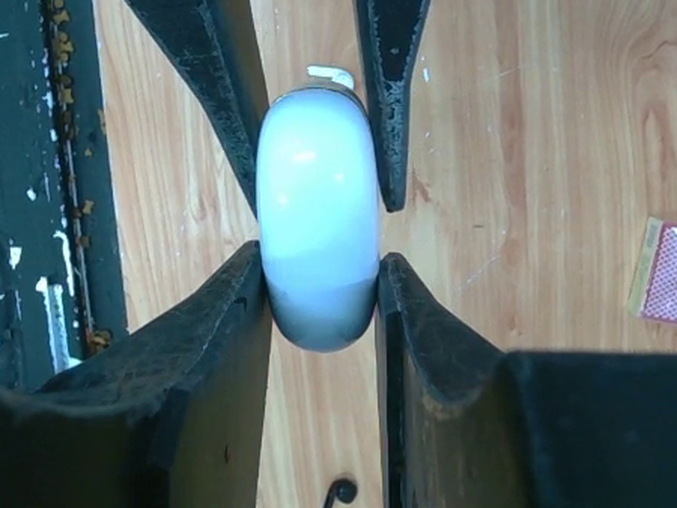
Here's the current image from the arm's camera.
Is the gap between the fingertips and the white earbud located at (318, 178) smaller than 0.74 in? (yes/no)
No.
